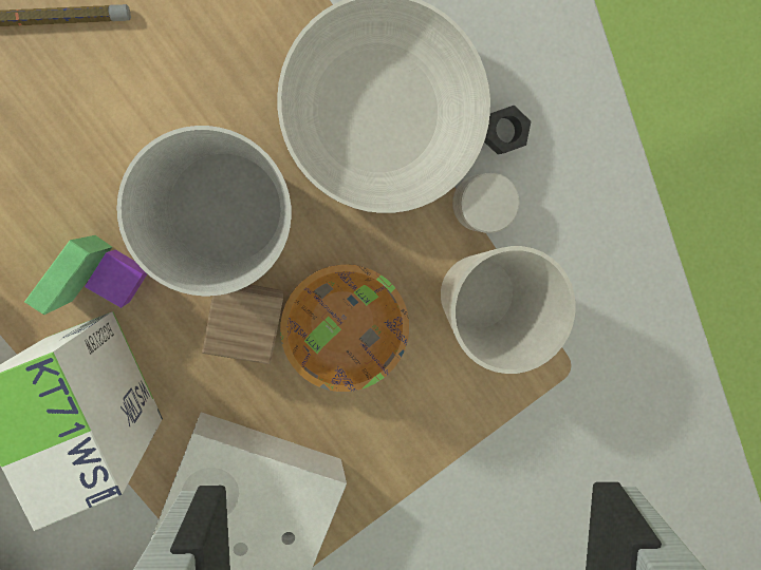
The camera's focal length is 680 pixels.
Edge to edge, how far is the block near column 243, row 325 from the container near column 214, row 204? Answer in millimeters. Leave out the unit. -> 10
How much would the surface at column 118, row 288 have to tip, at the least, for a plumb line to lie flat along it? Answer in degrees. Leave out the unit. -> 90
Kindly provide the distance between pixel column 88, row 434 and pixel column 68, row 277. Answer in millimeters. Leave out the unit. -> 114
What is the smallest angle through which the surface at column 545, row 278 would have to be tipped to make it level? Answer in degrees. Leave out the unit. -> 81
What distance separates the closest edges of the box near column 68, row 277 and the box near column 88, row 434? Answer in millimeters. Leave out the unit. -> 18
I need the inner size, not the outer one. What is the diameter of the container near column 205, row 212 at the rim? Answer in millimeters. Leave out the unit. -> 87
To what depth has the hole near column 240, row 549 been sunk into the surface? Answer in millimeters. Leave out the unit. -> 5
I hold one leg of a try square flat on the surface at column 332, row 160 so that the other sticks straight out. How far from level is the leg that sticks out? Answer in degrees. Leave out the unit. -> 61
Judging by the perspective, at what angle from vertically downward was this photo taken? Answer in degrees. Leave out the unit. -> 11
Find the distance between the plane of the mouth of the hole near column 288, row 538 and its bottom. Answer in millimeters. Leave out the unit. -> 14
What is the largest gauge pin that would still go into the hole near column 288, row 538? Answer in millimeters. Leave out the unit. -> 10
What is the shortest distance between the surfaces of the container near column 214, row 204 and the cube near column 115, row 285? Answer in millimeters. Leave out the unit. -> 31
